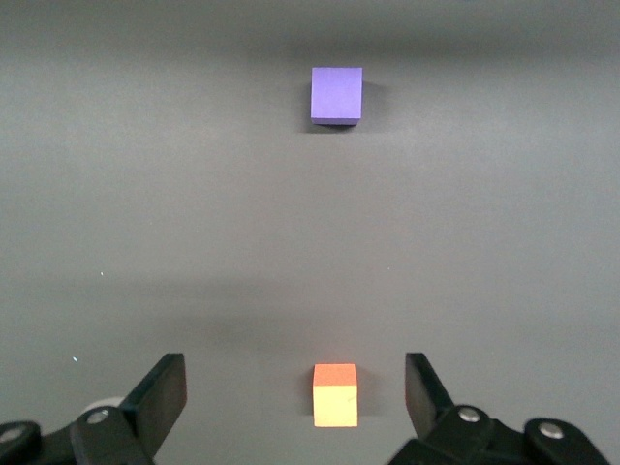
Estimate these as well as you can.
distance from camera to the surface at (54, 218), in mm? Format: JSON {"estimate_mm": 555}
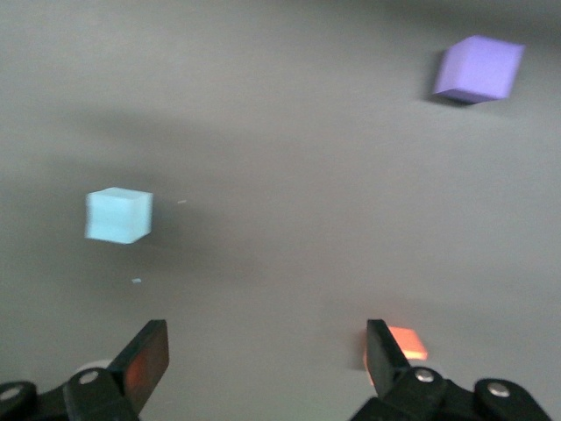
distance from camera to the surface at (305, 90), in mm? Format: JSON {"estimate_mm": 461}
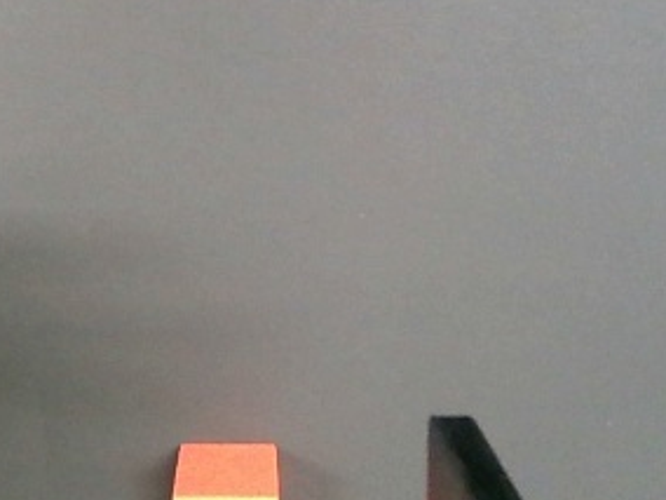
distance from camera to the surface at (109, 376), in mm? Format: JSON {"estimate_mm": 567}
